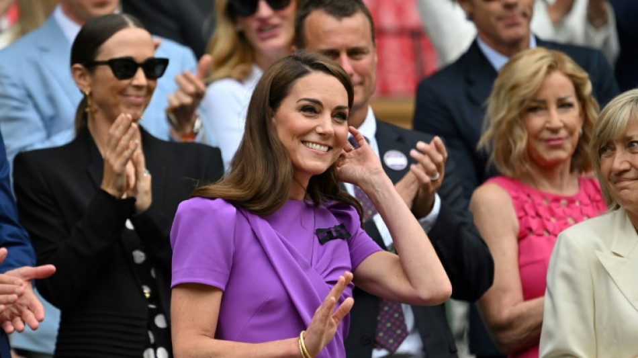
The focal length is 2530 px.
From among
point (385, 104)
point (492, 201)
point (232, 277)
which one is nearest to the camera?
point (232, 277)

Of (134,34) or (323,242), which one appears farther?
(134,34)

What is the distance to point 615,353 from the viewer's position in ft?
30.2

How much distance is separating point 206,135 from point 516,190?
1865mm

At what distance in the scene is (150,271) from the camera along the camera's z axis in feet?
33.8

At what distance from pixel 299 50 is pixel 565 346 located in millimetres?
1488

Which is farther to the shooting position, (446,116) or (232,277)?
(446,116)

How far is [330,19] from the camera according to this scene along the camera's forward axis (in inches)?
454

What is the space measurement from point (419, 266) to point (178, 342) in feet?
3.25

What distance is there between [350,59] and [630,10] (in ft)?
11.7

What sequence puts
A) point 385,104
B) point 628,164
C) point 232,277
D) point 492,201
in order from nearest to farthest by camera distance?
point 232,277, point 628,164, point 492,201, point 385,104

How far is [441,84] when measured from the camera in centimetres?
1323

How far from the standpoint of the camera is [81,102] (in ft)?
36.3

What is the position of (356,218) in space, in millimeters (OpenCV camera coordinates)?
(132, 138, 8789)

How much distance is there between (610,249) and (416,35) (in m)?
12.8

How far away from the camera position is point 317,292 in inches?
318

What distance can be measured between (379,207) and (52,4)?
18.3 feet

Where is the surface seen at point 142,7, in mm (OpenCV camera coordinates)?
(-1072, -1041, 15336)

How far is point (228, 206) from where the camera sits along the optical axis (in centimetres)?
807

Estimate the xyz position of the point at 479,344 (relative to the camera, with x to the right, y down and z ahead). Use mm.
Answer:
(759, 783, 12000)

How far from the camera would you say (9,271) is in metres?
9.50

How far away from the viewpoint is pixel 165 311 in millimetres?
10148
